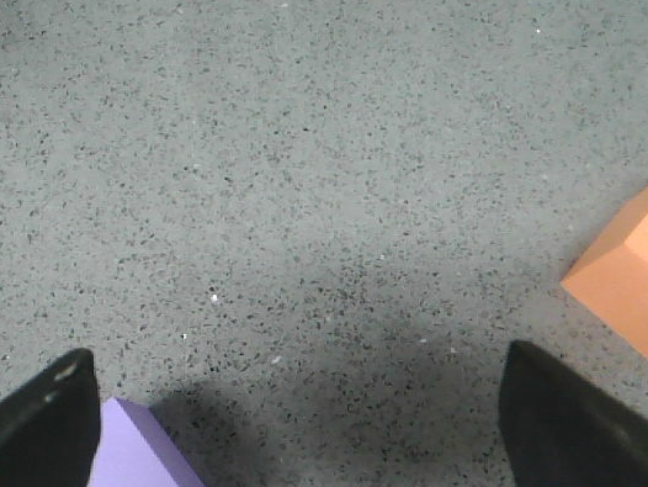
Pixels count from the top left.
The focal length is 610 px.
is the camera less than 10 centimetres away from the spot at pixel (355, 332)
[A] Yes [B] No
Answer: B
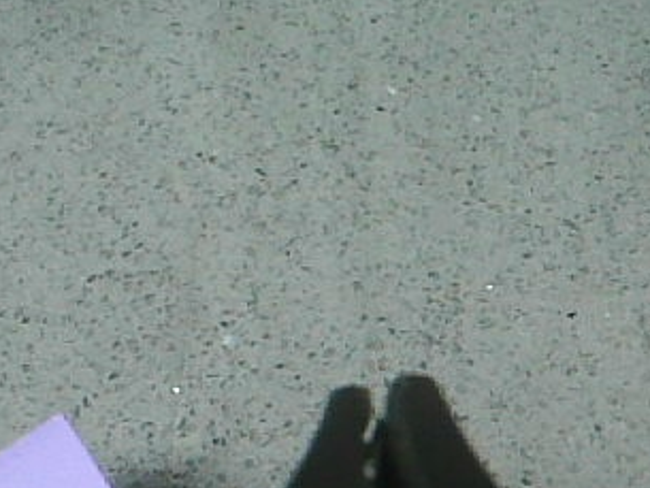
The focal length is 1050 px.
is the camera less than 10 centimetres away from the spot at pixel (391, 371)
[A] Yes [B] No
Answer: B
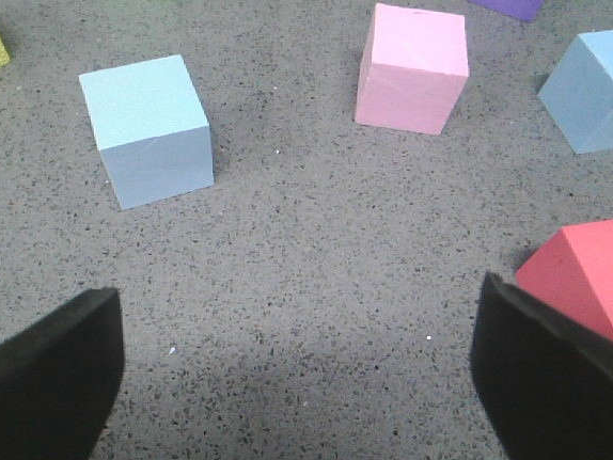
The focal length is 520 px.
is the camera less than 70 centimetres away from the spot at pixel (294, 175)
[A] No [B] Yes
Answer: B
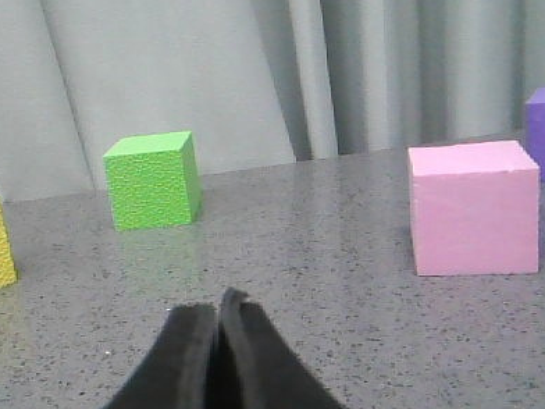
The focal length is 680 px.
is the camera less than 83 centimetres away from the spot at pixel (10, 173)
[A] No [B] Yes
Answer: B
